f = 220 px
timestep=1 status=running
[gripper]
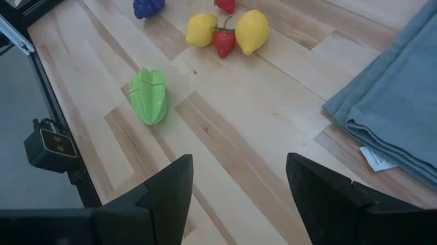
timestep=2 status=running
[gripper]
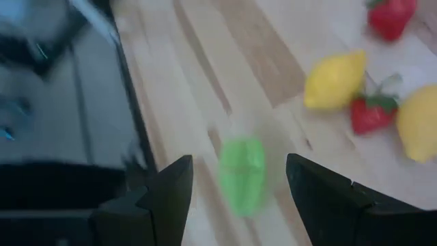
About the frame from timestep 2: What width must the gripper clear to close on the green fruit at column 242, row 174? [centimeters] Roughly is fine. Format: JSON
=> {"result_cm": 5}
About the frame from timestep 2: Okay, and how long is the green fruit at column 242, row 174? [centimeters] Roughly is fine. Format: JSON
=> {"result_cm": 8}
